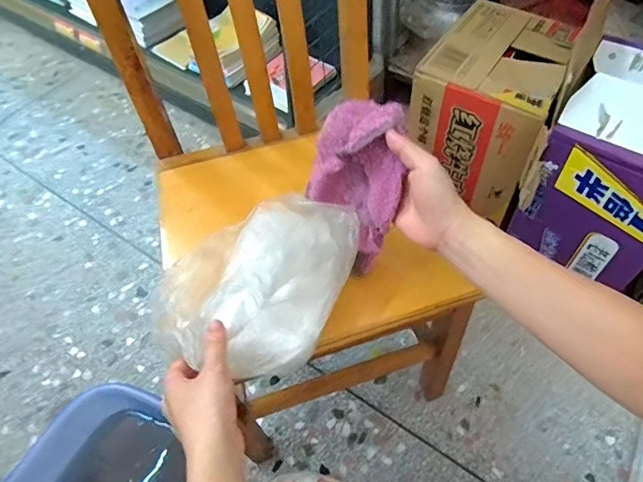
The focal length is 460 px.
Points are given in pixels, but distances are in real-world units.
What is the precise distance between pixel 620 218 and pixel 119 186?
44.63 inches

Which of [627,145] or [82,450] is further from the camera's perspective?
[82,450]

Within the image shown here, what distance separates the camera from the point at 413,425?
2.718 ft

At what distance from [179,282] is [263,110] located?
0.976ft

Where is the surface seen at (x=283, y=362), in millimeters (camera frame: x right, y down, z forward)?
(-37, 122, 462)

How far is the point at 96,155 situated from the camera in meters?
1.302

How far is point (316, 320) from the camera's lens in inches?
18.23

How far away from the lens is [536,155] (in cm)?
70.5

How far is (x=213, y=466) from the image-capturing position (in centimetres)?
35.0

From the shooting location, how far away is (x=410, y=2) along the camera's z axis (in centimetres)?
113.7

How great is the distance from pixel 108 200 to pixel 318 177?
878 mm

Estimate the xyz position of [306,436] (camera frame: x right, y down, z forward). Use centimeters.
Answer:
(-2.5, 35.6, 83.5)

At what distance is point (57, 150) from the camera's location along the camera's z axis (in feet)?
4.364

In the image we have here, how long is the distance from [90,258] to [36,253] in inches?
5.00

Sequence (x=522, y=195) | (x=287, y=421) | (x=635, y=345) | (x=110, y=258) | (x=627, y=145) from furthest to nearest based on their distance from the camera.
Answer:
1. (x=110, y=258)
2. (x=287, y=421)
3. (x=522, y=195)
4. (x=627, y=145)
5. (x=635, y=345)

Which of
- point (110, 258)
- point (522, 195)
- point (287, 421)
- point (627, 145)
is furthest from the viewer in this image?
point (110, 258)

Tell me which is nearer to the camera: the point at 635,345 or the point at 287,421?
the point at 635,345

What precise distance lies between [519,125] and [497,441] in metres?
0.559

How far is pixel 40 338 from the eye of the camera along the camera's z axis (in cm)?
100.4

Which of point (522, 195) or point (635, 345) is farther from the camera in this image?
point (522, 195)

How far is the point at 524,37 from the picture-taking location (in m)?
0.806

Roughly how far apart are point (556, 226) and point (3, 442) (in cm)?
108.0

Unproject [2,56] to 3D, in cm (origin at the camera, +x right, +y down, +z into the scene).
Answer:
(-107.4, -62.6, 163.7)
